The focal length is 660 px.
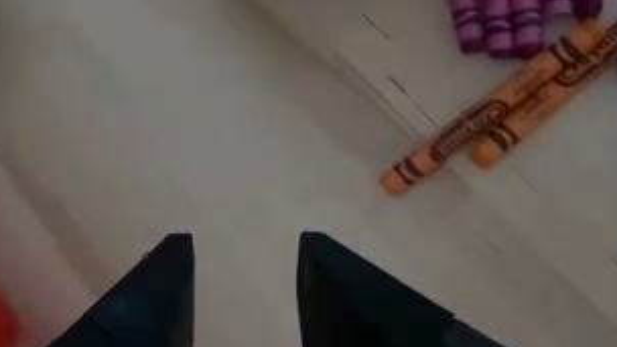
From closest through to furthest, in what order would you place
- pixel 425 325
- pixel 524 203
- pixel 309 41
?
pixel 425 325
pixel 524 203
pixel 309 41

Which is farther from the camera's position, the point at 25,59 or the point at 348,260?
the point at 25,59

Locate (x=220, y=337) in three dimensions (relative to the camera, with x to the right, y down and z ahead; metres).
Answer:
(-0.035, 0.064, 0.258)

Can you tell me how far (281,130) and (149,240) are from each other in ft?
0.236

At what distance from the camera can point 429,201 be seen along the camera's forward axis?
0.242 meters

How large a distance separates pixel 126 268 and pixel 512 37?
171 millimetres

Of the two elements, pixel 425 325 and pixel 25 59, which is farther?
pixel 25 59

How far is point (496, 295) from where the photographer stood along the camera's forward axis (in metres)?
0.233

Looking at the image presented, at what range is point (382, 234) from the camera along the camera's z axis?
0.804 ft

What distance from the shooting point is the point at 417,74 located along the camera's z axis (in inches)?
9.70

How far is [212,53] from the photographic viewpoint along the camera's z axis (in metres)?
0.270

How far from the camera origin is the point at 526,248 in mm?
232

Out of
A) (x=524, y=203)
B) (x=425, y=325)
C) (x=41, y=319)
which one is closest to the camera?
(x=425, y=325)

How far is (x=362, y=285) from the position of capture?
0.088 meters

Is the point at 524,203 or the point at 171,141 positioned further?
the point at 171,141

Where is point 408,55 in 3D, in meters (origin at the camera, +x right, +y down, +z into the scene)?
(0.035, -0.043, 0.248)

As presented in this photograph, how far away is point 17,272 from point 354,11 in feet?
0.614

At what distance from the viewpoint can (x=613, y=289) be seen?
225 mm

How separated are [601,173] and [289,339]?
118 millimetres

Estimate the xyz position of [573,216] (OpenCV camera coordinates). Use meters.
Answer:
(0.082, 0.013, 0.229)

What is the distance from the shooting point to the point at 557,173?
232 mm

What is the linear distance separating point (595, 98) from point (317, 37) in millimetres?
96

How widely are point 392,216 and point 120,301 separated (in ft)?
0.576
